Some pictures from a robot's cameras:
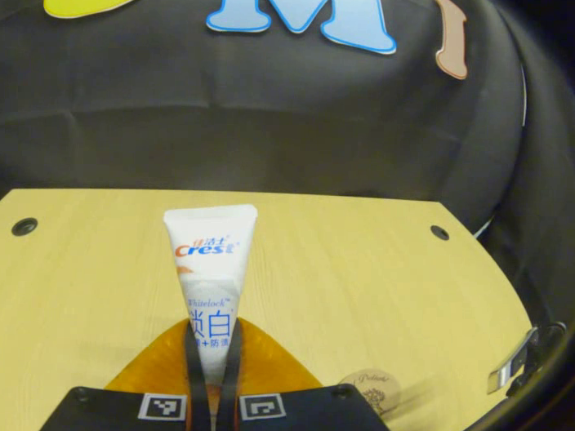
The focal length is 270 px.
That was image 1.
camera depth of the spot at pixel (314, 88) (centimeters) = 48.4
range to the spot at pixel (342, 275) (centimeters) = 41.3
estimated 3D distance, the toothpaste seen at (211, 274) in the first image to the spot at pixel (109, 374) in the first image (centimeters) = 24.0
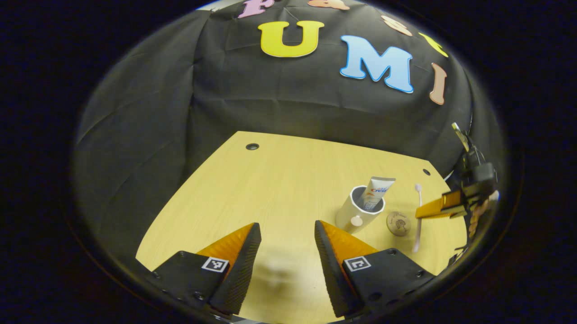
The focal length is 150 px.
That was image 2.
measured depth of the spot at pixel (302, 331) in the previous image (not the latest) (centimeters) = 30.7
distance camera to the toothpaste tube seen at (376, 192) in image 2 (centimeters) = 22.2
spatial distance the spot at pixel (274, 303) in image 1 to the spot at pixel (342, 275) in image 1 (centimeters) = 13.4
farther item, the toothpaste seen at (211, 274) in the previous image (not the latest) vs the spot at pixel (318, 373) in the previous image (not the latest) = spot at pixel (318, 373) in the previous image (not the latest)
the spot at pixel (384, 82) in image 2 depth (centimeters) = 46.7
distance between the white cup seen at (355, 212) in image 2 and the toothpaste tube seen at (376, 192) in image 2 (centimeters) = 6.3
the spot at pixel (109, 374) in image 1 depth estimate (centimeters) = 18.0
